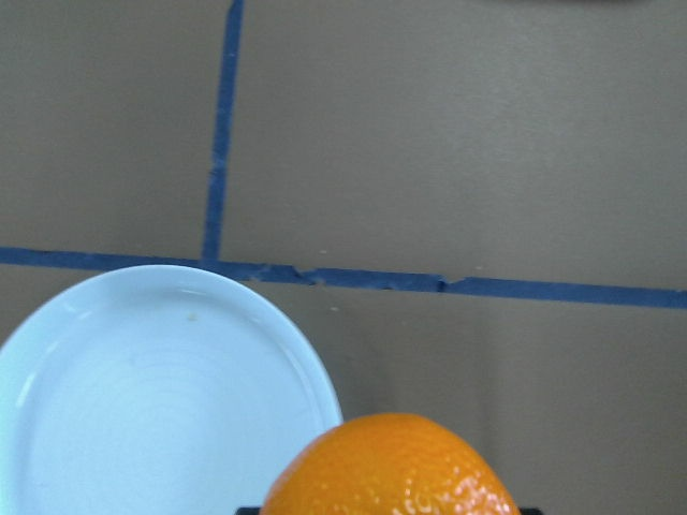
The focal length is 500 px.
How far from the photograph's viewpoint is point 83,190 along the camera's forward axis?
0.285m

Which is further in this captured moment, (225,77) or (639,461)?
(225,77)

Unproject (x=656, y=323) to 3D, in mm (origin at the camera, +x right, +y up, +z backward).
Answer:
(160, -35, -255)

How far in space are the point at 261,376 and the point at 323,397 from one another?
36 mm

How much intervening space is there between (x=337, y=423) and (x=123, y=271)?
0.132 m

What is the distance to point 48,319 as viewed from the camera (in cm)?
25.5

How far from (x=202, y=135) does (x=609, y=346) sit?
24.9 cm

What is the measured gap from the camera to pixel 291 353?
25.0cm

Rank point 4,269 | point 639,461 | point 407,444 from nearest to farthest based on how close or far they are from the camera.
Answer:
point 407,444 < point 639,461 < point 4,269

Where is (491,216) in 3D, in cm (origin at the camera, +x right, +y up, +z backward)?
(7.9, 2.2, -27.0)

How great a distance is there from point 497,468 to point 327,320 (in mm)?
112

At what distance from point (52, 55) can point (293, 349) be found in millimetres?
236

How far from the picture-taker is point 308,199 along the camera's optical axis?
10.91 inches

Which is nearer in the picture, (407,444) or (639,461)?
(407,444)

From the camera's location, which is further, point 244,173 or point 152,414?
point 244,173

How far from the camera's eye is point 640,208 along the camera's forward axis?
0.267 meters

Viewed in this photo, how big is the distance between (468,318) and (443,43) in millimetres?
160

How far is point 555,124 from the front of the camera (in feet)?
0.912

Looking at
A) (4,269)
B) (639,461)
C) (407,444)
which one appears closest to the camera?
(407,444)

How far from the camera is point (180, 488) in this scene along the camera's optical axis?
0.814 ft

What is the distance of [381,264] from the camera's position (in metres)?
0.268

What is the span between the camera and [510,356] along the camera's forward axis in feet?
0.837

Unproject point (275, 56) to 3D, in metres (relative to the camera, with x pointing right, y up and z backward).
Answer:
(-0.041, 0.119, -0.295)
